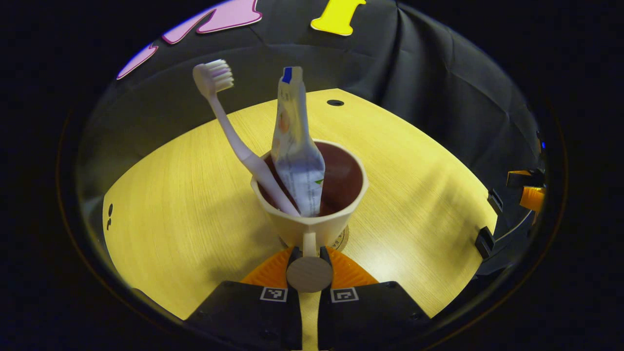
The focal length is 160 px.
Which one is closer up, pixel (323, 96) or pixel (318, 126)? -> pixel (318, 126)
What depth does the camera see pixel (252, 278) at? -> 78 mm
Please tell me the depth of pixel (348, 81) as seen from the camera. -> 473 mm
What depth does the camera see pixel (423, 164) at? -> 270 mm
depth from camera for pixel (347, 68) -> 410 mm
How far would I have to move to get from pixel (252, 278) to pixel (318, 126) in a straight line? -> 335 mm
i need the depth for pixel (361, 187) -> 118 mm
